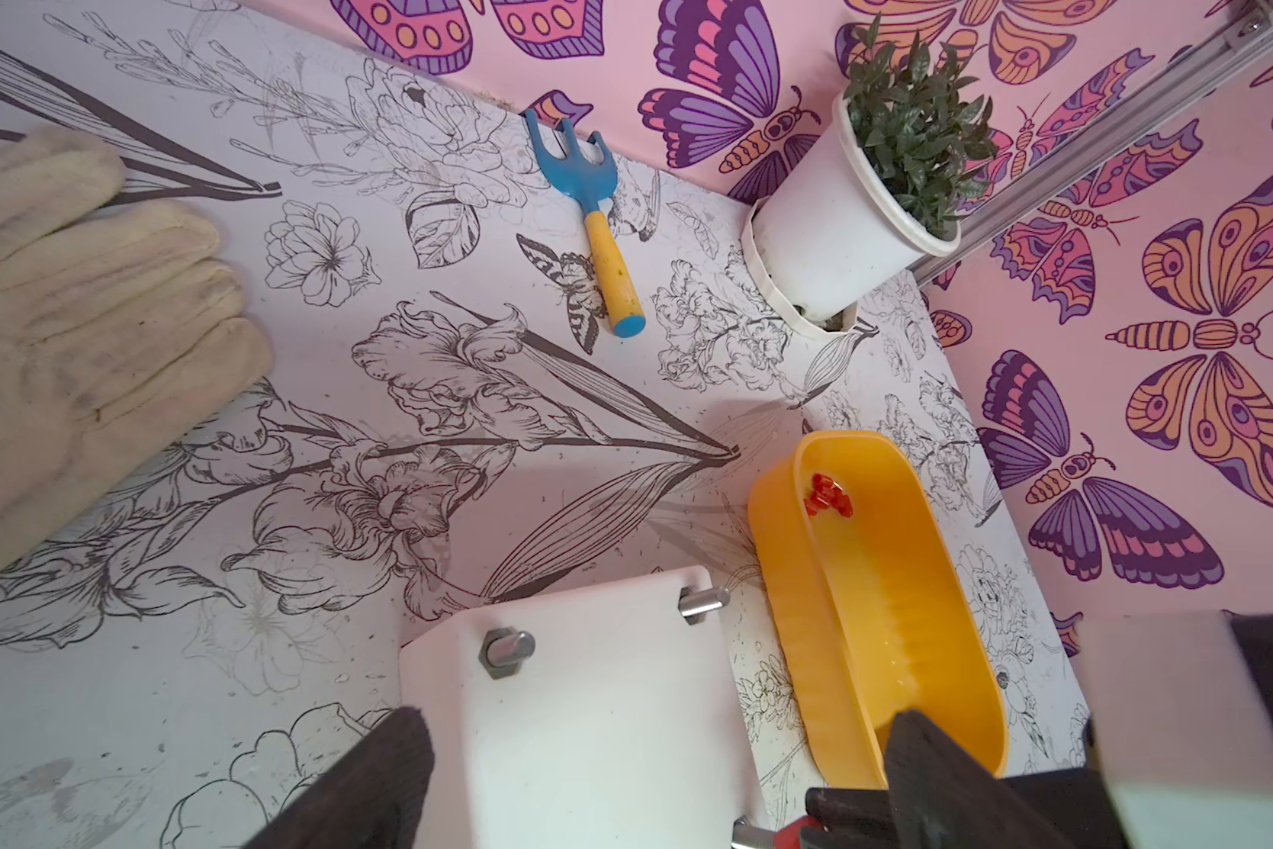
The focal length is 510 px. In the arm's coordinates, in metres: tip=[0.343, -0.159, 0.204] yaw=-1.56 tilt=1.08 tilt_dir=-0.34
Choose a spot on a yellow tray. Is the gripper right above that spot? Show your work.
Yellow tray: at (779, 554)
Going straight down, the gripper lands at: (512, 745)
Offset right in the image ≈ 0.203 m
Offset up in the image ≈ 0.114 m
Image right, in the arm's axes = (cos(yaw), sin(yaw)) = (cos(-1.56), sin(-1.56)) = (0.011, -1.000)
Image up, in the arm's axes = (-sin(yaw), cos(yaw)) = (1.000, 0.011)
Move = offset right × image right + offset up × image up = 0.203 × (0.011, -1.000) + 0.114 × (1.000, 0.011) = (0.116, -0.202) m
New position = tip + move = (0.343, -0.159) + (0.116, -0.202) = (0.459, -0.361) m
Length of the move = √(0.116² + (-0.202)²) = 0.233 m
Lined up (within 0.02 m)? 0.233 ≥ 0.02, so no
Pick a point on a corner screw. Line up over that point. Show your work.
Corner screw: at (750, 840)
Going straight down, the gripper lands at: (512, 745)
Offset right in the image ≈ 0.090 m
Offset up in the image ≈ -0.028 m
Image right, in the arm's axes = (cos(yaw), sin(yaw)) = (cos(-1.56), sin(-1.56)) = (0.011, -1.000)
Image up, in the arm's axes = (-sin(yaw), cos(yaw)) = (1.000, 0.011)
Move = offset right × image right + offset up × image up = 0.090 × (0.011, -1.000) + (-0.028) × (1.000, 0.011) = (-0.027, -0.090) m
New position = tip + move = (0.343, -0.159) + (-0.027, -0.090) = (0.316, -0.249) m
Length of the move = √((-0.027)² + (-0.090)²) = 0.094 m
Lined up already (within 0.02 m)? 0.094 ≥ 0.02, so no
